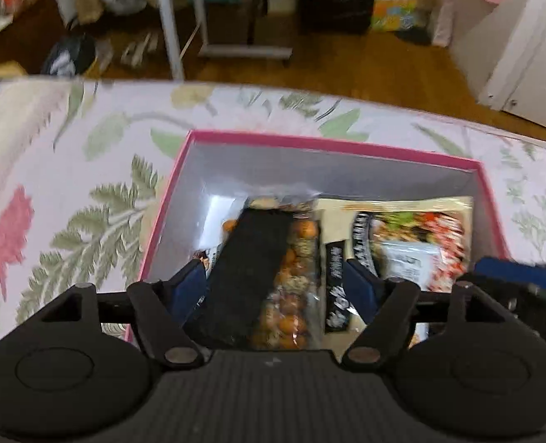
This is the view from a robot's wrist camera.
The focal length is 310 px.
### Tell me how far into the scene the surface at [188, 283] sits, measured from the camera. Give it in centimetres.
11.8 centimetres.

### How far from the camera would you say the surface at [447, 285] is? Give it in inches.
8.3 inches.

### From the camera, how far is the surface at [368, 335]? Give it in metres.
0.073 metres.

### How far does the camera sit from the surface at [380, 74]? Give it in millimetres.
1167 millimetres.

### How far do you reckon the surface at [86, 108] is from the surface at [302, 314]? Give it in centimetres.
47.3 centimetres.

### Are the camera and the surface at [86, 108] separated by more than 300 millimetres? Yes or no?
Yes.

